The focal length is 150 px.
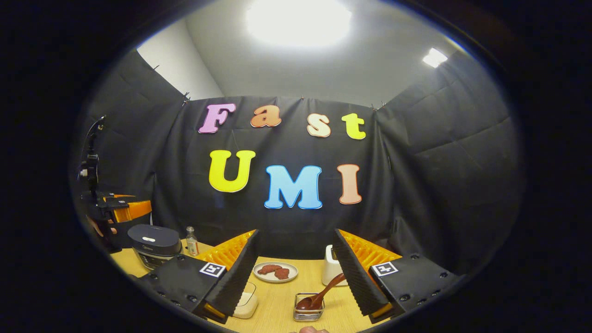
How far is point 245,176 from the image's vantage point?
87.7cm

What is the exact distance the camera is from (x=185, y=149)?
2.855 ft

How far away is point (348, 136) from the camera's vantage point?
106.2cm

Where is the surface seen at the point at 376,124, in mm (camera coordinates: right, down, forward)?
(687, -448, 1107)

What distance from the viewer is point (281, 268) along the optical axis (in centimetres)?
56.9

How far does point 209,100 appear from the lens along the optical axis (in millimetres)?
1021

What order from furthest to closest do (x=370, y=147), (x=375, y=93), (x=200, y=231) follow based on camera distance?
(x=375, y=93) > (x=370, y=147) > (x=200, y=231)

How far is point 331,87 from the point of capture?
1977 mm

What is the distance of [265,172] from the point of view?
91.7 cm

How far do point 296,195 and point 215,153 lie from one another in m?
0.633

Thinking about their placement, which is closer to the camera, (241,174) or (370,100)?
(241,174)

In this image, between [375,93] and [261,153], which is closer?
[261,153]

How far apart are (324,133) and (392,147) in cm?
54.1

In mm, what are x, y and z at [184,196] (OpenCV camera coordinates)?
(-781, 208, 790)

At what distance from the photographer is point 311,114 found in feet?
3.618

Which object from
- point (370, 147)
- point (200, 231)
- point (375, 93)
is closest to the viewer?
point (200, 231)

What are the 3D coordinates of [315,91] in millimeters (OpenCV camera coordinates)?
(289, -1449, 2103)

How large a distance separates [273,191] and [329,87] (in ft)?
6.818

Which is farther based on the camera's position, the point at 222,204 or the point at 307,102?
the point at 307,102

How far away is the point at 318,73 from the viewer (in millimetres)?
1722

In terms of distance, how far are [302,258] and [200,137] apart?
1.196m

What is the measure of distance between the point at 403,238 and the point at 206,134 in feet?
5.291

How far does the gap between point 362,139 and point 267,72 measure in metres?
1.776
